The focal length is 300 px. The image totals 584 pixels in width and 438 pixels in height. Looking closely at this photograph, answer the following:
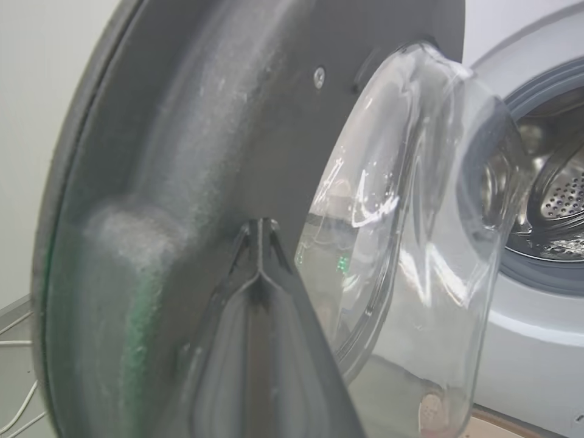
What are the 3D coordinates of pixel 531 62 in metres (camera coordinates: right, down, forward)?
(0.305, -0.199, 0.388)

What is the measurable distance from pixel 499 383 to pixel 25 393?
0.951 meters

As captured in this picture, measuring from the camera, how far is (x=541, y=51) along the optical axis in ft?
1.244

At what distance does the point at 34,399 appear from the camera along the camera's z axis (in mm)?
564

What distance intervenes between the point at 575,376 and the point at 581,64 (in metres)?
0.483

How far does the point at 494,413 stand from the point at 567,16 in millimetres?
672

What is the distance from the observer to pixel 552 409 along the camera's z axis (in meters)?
0.557

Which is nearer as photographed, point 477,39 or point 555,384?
point 477,39

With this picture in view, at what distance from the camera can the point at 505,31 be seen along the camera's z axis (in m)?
0.369

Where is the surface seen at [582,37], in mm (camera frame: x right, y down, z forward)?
(345, -216, 356)

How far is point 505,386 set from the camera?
57.7 centimetres

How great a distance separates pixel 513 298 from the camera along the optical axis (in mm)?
520

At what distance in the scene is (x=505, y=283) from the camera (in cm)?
51.7

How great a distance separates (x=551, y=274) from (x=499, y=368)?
20.2 cm

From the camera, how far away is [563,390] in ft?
1.749

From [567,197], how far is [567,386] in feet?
1.491

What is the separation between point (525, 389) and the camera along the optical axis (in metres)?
0.561

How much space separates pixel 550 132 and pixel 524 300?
0.444m

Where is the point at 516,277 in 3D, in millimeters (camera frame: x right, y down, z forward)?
(360, 94, 506)
